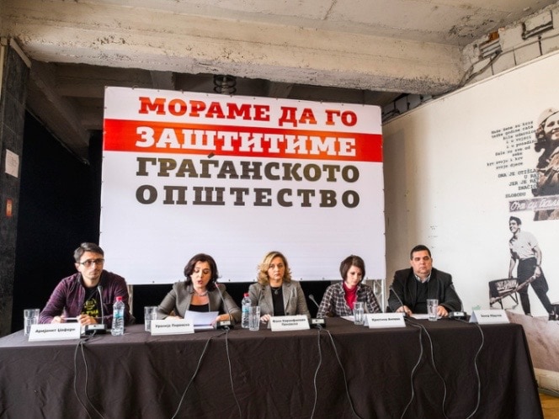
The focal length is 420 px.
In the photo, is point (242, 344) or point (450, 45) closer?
point (242, 344)

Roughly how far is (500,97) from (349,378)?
2377mm

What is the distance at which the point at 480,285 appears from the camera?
3104mm

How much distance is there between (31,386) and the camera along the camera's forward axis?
1.48m

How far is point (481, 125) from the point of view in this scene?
314cm

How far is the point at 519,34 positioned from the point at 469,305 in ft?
6.64

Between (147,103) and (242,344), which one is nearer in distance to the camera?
(242,344)

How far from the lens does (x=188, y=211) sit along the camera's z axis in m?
2.99

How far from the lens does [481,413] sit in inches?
70.8

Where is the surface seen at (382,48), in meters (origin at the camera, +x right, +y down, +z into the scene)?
(0.81, -1.27, 3.29)

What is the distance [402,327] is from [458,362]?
0.27 meters

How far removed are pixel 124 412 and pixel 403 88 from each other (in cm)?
307

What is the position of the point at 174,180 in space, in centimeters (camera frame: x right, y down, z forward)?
(-75, -21, 299)

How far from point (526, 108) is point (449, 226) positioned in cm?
103

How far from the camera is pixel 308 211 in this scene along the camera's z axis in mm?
3201

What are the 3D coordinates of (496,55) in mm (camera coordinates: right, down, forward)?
(1636, -1160, 3145)

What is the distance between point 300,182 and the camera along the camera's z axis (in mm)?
3209

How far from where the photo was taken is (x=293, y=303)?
8.30ft

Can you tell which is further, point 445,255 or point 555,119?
point 445,255

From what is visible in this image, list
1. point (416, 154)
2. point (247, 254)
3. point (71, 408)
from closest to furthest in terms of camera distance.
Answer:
point (71, 408) → point (247, 254) → point (416, 154)

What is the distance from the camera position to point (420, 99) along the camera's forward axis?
385 centimetres

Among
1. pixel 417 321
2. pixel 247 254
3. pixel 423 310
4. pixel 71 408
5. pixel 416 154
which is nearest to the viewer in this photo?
pixel 71 408

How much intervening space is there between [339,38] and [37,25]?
2087 millimetres
